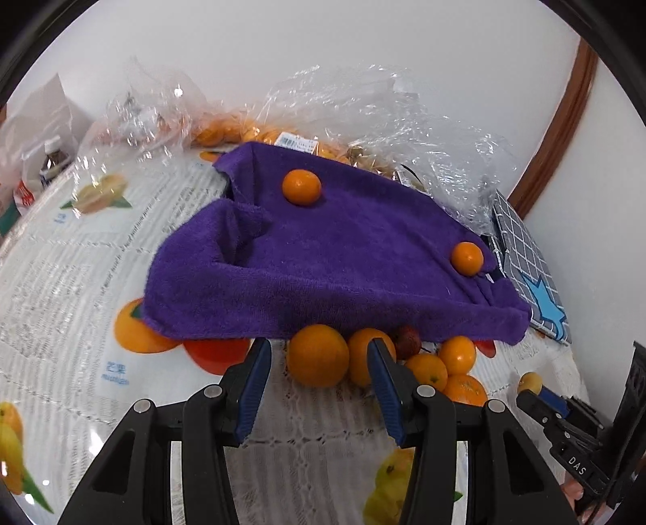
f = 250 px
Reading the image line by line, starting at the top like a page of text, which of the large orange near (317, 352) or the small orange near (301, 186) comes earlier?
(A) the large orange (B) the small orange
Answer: B
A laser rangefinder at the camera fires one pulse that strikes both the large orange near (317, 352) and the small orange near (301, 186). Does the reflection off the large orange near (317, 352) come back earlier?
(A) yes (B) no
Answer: A
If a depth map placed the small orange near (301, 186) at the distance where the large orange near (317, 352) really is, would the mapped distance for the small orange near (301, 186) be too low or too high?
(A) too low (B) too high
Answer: A
